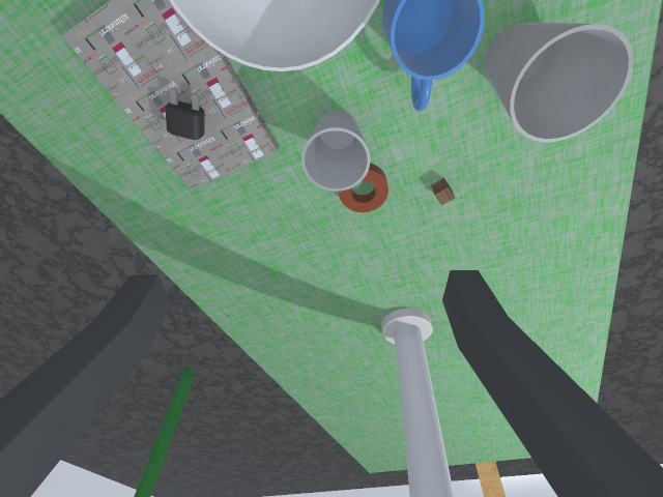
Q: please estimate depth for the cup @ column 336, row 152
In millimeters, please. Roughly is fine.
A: About 406 millimetres.
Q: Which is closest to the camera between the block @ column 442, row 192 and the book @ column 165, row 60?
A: The book.
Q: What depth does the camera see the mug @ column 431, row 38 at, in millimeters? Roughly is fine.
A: About 333 millimetres.
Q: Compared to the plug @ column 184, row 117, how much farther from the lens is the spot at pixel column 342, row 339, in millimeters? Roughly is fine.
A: About 319 millimetres.
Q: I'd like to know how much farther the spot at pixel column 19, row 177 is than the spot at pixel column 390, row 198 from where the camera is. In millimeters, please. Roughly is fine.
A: About 963 millimetres.
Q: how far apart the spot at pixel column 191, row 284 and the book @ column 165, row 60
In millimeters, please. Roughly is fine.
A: About 355 millimetres.
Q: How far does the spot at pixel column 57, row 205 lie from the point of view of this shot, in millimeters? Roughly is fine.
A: About 1508 millimetres.
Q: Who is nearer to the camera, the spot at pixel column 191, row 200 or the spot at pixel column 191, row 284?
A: The spot at pixel column 191, row 200.
